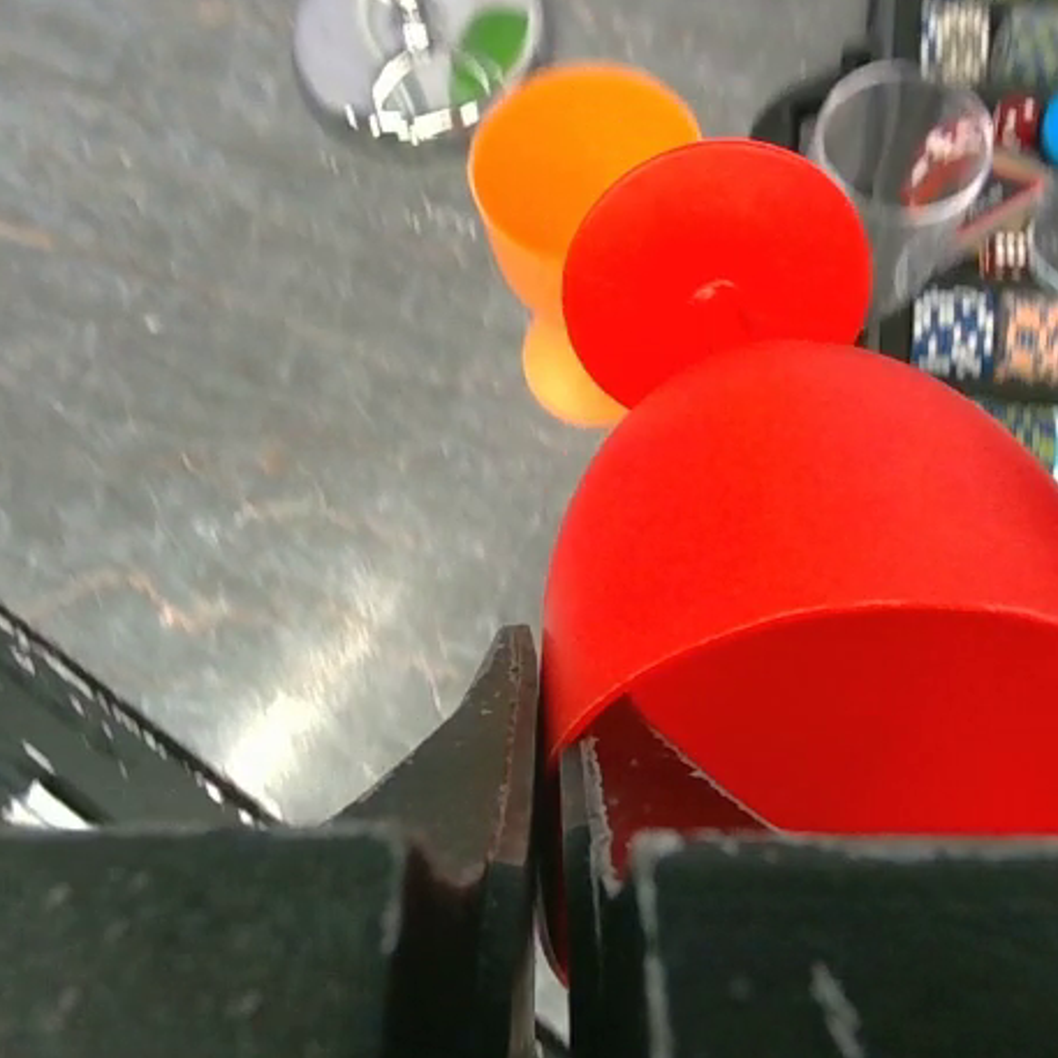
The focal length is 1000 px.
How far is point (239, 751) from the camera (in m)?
0.476
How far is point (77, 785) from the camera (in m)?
0.474
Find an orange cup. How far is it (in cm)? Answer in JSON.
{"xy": [591, 114], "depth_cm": 37.9}
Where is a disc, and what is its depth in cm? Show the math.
Position in the image: (721, 262)
Edges: (562, 303), (856, 219)
Span in the image = sqrt((856 - 562)^2 + (303 - 219)^2) = 306 px
True span ≈ 7.1 cm
Depth = focal length * true span / span in the image = 1000 * 7.1 / 306 = 23.2 cm
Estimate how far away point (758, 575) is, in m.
0.099
